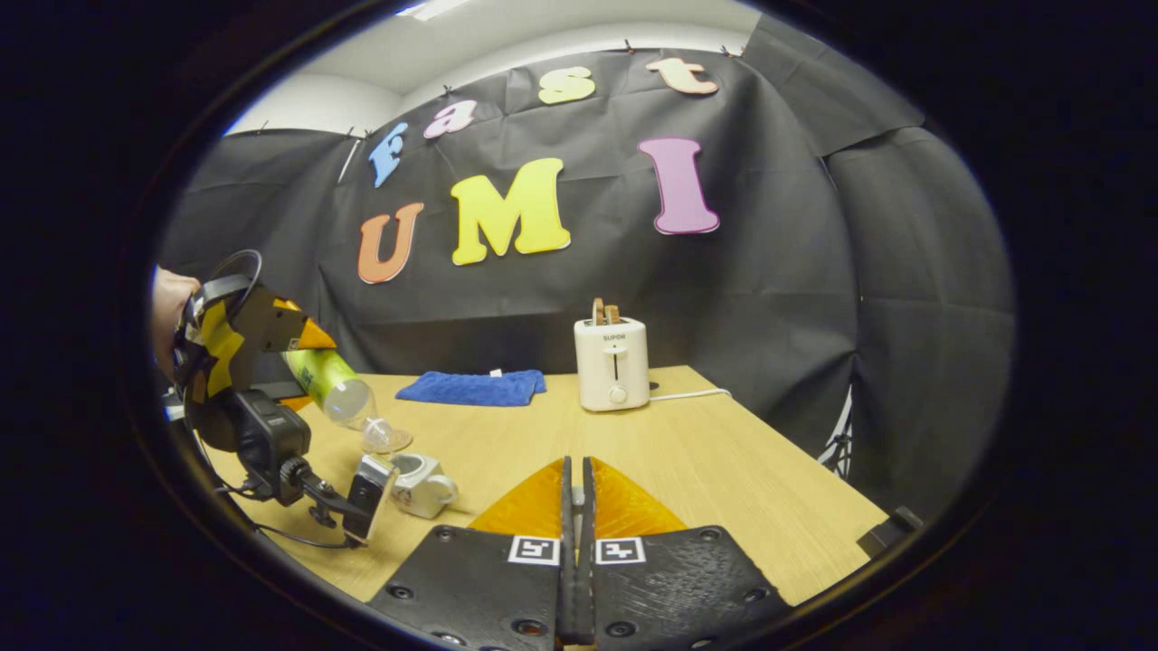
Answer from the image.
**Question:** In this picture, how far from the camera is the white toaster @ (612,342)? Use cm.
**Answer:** 49.4 centimeters

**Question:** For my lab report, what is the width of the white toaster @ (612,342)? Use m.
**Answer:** 0.122 meters

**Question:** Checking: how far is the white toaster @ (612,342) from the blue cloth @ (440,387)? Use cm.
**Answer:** 45.1 centimeters

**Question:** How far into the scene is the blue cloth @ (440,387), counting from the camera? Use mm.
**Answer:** 677 millimeters

